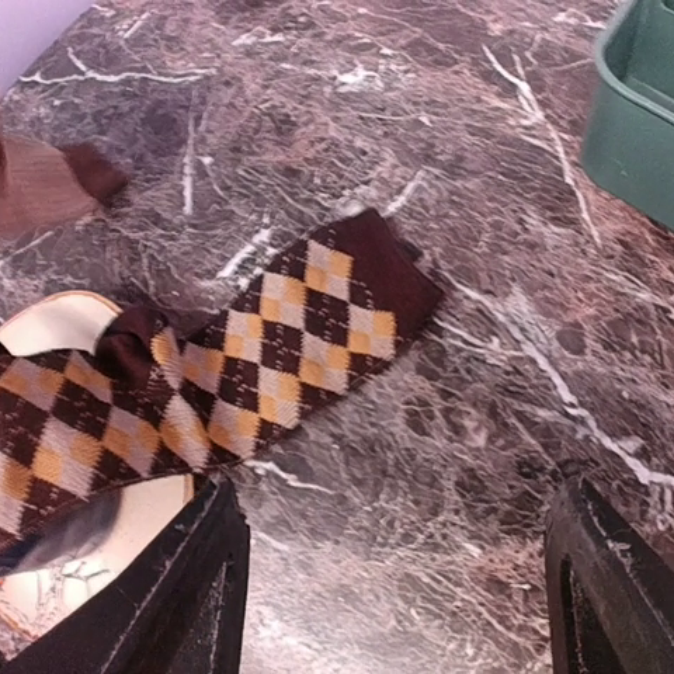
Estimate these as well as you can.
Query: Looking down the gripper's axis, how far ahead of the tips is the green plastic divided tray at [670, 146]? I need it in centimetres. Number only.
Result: 14.8
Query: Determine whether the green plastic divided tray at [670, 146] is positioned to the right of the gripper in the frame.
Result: yes
